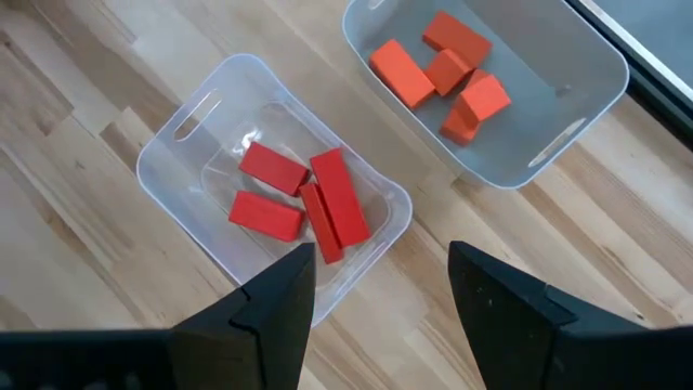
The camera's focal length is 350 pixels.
Operator: wrist camera vertical offset from the gripper axis to the orange block located at (397,70)
A: up: 5.0 centimetres
B: down: 5.0 centimetres
Robot: A
Operator: how much left or right till im lined up with the orange block located at (397,70)
A: right: 3.0 centimetres
B: left: 3.0 centimetres
Robot: A
Operator: Along the approach axis only, how far from the fingertips to the orange block located at (397,70)?
A: 11.8 centimetres
B: 24.3 centimetres
Robot: B
